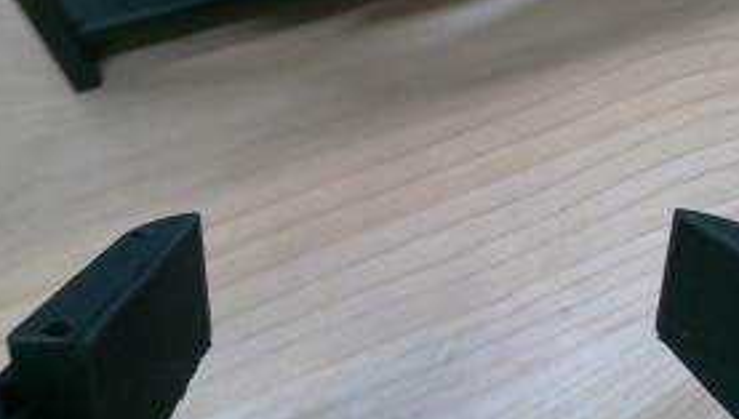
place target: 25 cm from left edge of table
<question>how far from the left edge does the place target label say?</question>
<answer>25 cm</answer>
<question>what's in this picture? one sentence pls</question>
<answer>Two dark gripper jaws are spread apart over a pale wood-grain surface, with part of a dark object with a leg at the top left.</answer>
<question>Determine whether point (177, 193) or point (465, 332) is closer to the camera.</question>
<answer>Point (465, 332).</answer>
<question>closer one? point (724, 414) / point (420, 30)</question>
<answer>Point (724, 414).</answer>
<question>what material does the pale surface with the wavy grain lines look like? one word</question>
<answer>Wood</answer>
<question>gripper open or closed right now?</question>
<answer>It's open</answer>
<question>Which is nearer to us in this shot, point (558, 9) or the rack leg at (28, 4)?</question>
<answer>The rack leg at (28, 4).</answer>
